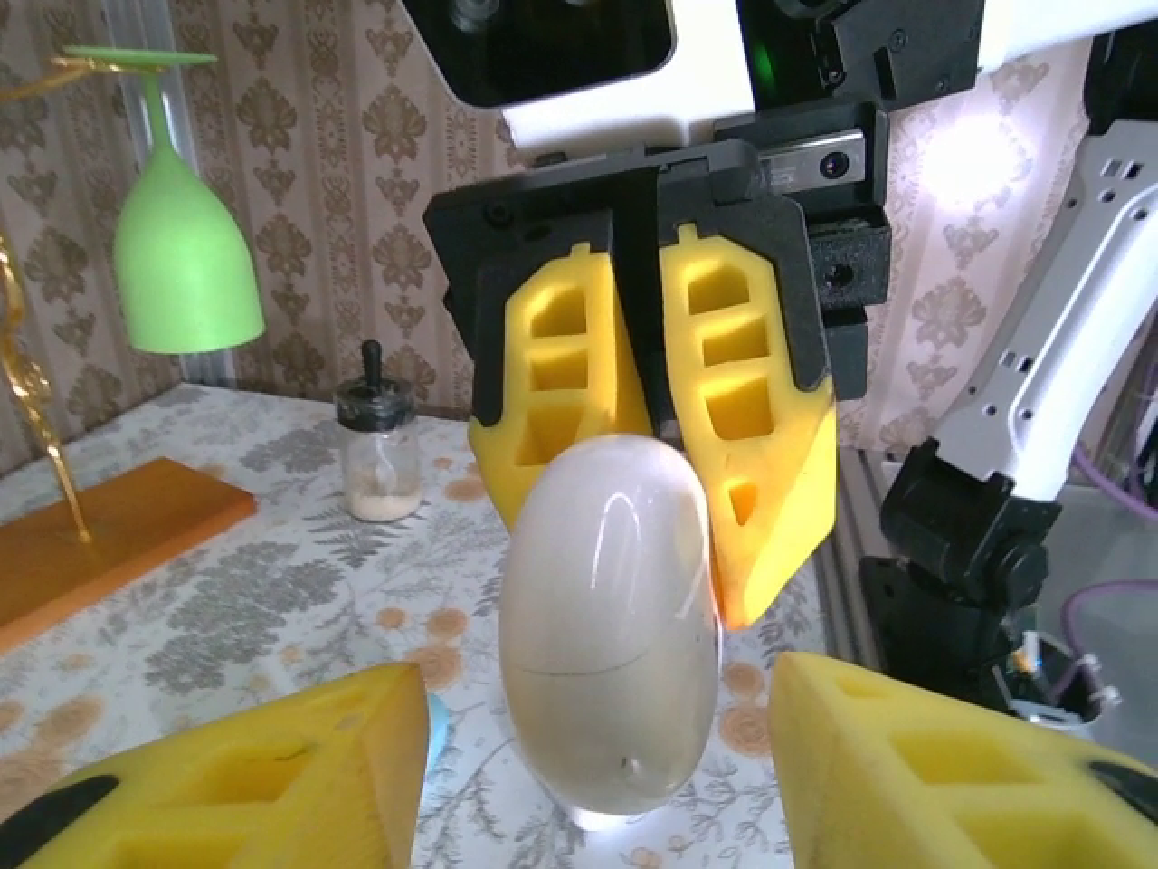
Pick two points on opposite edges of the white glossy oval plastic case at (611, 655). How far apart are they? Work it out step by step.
Actual size ≈ 4.9 cm
Edges: (587, 441), (629, 815)
Size in pixels = √((629 − 587)² + (815 − 441)²) = 376 px
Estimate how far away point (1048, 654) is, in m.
0.490
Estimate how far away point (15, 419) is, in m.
0.642
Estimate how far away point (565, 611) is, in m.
0.079
